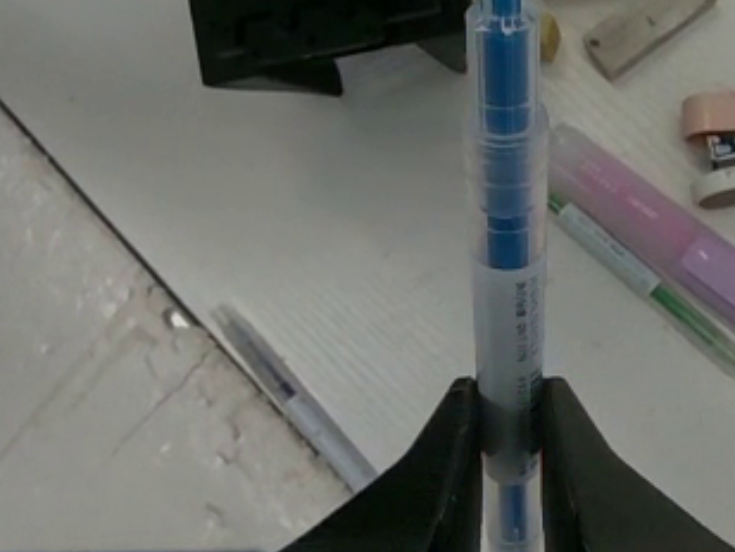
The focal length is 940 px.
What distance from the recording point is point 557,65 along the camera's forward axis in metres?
0.382

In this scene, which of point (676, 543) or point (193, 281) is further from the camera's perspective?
point (193, 281)

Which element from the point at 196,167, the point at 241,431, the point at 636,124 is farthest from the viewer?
the point at 196,167

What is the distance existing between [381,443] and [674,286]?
13.2 centimetres

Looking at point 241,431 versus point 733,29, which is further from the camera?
point 241,431

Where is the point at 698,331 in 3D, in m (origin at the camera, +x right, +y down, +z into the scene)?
(0.125, 0.021, 0.341)

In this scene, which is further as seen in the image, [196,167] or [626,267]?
[196,167]

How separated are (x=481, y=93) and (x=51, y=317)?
0.364 m

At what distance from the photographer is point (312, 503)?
380 millimetres

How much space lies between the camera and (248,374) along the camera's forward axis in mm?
404

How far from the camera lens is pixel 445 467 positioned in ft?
0.343

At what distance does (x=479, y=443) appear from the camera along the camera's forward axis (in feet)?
0.404

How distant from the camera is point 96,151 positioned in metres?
0.450

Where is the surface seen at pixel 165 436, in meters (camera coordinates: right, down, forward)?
(-0.082, 0.066, 0.407)

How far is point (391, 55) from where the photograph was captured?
408 mm

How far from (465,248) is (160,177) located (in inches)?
5.71

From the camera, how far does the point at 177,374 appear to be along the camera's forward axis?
16.15 inches

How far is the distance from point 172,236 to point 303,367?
8.6 centimetres

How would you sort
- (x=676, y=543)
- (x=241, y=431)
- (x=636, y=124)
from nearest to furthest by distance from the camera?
(x=676, y=543), (x=636, y=124), (x=241, y=431)

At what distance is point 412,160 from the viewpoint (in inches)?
15.60

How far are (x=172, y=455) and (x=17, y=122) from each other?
0.600ft

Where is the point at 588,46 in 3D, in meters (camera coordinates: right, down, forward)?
(0.089, -0.093, 0.368)

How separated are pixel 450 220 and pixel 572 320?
6.6 centimetres
